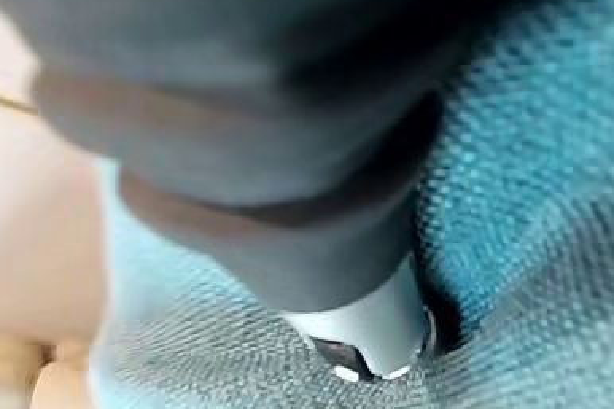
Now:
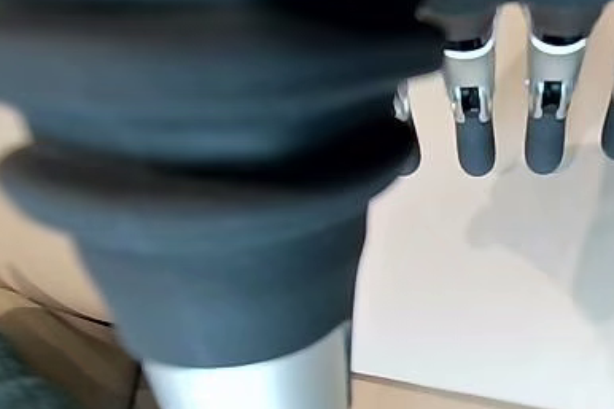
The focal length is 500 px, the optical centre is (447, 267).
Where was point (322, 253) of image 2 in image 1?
on the gripper
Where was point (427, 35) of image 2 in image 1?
on the gripper
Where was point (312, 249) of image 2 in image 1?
on the gripper
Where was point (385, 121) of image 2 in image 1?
on the gripper
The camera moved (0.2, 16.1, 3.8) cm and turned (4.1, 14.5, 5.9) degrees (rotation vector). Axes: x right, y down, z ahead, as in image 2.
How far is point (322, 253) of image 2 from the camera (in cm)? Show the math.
Match in image 1: it moves with the camera, so can't triangulate
Depth by eye ≈ 6.5 cm
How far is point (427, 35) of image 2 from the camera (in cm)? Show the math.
Match in image 1: it moves with the camera, so can't triangulate
Depth by eye ≈ 6.2 cm
